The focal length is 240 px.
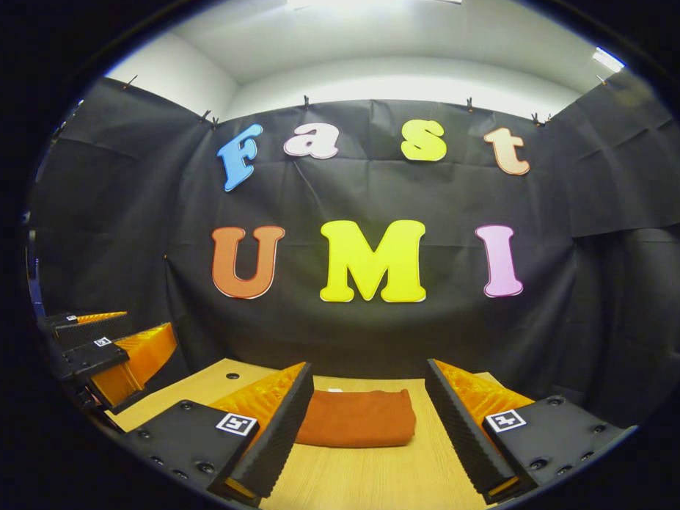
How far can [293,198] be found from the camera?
2.813 ft

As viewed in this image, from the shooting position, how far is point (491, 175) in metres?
0.78

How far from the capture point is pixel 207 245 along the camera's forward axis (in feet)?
2.83

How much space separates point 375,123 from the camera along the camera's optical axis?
0.85 m

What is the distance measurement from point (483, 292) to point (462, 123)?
2.813ft

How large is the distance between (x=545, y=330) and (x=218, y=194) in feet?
4.99

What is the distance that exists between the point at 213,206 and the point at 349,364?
2.913ft

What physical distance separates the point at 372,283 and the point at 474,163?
2.309ft

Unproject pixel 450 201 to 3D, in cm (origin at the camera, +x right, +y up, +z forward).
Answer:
(40.4, 23.1, 79.2)

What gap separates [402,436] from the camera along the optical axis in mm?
390

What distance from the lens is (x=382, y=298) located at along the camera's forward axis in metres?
0.76

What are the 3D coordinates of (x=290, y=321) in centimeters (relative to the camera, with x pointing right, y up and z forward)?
(-17.9, -26.3, 80.0)

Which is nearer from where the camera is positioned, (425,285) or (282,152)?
(425,285)

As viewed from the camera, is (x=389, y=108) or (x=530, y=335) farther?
(x=389, y=108)

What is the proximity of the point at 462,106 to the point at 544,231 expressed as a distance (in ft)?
2.59

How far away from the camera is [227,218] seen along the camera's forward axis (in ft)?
2.86

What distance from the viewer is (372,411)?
0.53 metres

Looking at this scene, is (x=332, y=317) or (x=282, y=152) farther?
(x=282, y=152)

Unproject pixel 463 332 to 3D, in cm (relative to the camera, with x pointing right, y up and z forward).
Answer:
(43.5, -31.2, 71.6)

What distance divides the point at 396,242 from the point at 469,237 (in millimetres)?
274

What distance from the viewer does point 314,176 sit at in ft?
2.80
